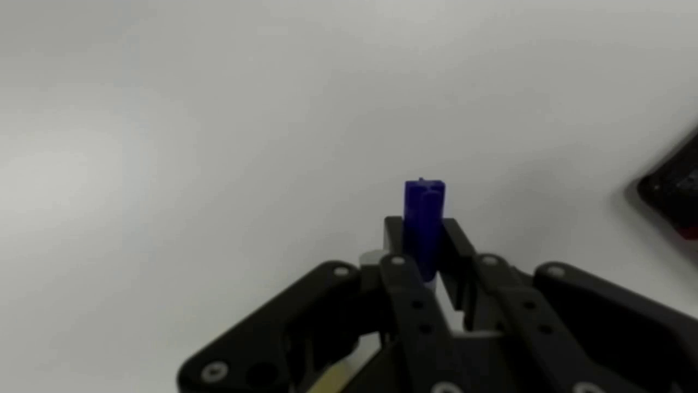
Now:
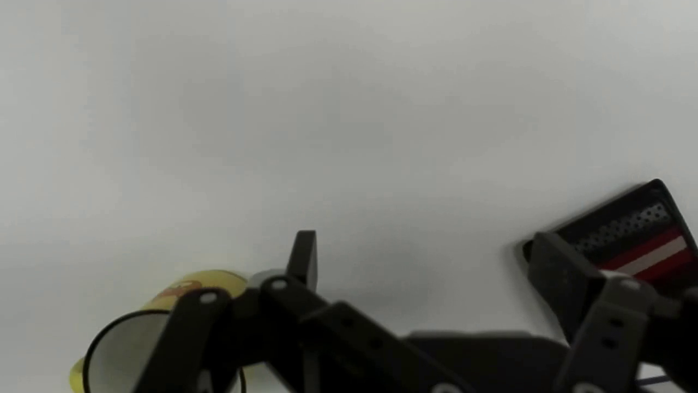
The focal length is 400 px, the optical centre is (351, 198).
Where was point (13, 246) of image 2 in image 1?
[61, 364]
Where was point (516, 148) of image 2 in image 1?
[583, 68]
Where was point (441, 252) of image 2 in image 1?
[529, 228]
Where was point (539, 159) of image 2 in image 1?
[619, 71]
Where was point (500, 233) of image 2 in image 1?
[599, 181]
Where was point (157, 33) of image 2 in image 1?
[125, 88]
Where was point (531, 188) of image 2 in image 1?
[621, 111]
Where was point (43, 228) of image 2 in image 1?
[83, 336]
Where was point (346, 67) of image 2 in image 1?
[340, 48]
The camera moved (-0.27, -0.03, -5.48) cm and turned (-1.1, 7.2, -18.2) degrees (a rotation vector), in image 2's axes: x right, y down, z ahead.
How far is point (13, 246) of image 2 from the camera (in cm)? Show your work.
In image 1: (61, 364)
Lens distortion: small
With the camera's turn undone = (61, 364) rotated by (1.1, -7.2, 18.2) degrees = (-64, 256)
Shift in x = -64 - 13 = -77 px
Pixels from centre = -64 - 351 = -415 px
Depth = (focal length * move right - pixels from centre * move ahead) / shift = (400 * (-0.27) - (-415) * (-5.48)) / (-77) = (-108 - 2274.2) / (-77) = -2382.2 / (-77) = 30.9 cm
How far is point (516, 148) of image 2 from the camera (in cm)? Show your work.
In image 1: (583, 68)
Lens distortion: small
With the camera's turn undone = (583, 68) rotated by (1.1, -7.2, 18.2) degrees = (549, 135)
Shift in x = 549 - 516 = 33 px
Pixels from centre = 549 - 351 = 198 px
Depth = (focal length * move right - pixels from centre * move ahead) / shift = (400 * (-0.27) - 198 * (-5.48)) / 33 = (-108 - (-1085.04)) / 33 = 977.04 / 33 = 29.6 cm
